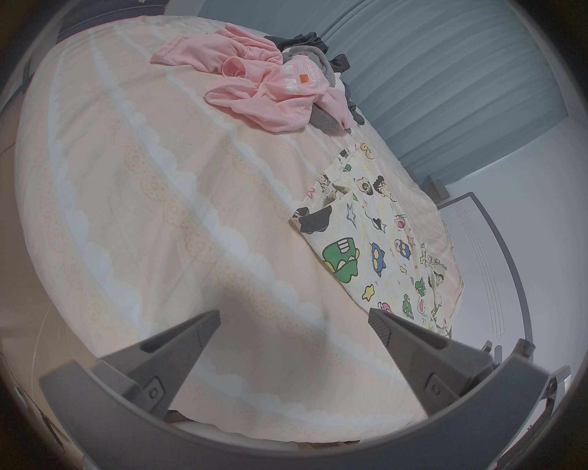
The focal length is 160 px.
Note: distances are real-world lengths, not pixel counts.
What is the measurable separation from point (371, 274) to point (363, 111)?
151.3cm

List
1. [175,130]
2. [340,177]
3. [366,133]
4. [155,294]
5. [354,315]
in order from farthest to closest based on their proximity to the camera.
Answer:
[366,133], [340,177], [354,315], [175,130], [155,294]

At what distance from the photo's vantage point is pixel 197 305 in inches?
3.20

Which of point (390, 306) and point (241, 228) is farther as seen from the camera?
point (390, 306)

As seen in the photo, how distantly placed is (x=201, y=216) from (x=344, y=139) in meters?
0.380

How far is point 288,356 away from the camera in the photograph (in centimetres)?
10.1

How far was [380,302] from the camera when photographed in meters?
0.178

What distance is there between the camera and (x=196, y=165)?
108mm

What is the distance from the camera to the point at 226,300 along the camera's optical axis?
0.093 m

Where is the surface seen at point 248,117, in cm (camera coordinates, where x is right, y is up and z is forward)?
(-5.2, 13.7, 15.4)

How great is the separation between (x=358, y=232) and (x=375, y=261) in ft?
0.229

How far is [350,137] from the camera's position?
0.368m

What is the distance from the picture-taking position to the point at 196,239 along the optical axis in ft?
0.307

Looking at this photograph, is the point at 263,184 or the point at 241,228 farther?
the point at 263,184

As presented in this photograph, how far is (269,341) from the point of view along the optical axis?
0.320ft

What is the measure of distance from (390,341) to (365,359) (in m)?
0.123

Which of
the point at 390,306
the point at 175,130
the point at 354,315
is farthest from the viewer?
the point at 390,306

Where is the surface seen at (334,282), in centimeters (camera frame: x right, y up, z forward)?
(4.3, -4.9, 15.5)

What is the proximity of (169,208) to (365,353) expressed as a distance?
0.237 metres

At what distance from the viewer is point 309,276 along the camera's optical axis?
138mm

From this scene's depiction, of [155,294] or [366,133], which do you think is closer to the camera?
[155,294]

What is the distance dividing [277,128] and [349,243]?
16.5 cm

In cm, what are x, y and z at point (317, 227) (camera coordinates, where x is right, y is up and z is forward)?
(2.1, 0.6, 13.6)
